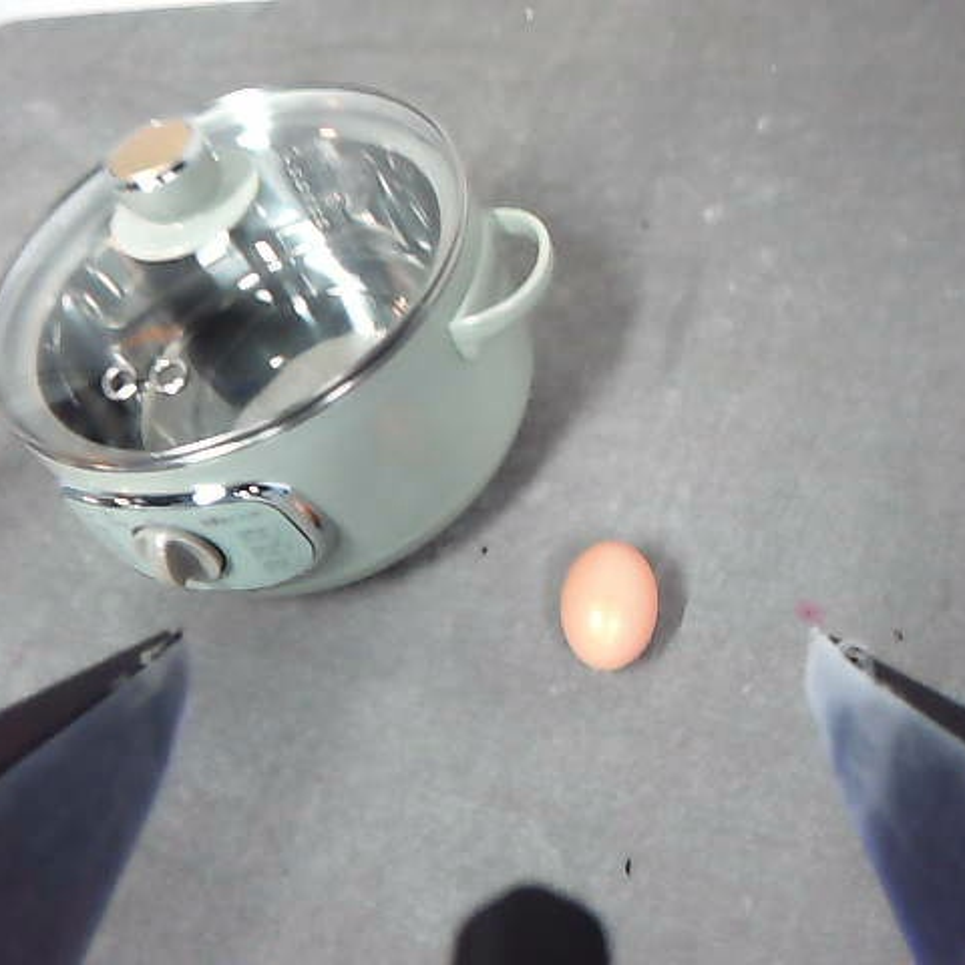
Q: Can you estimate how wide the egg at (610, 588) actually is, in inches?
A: 1.6 inches
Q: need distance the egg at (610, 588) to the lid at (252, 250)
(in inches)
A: 10.4 inches
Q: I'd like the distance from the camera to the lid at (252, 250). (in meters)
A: 0.481 meters
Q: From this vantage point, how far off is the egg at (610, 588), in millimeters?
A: 388 millimeters
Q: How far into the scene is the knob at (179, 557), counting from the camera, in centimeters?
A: 38.8 centimeters
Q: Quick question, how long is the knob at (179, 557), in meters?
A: 0.040 meters
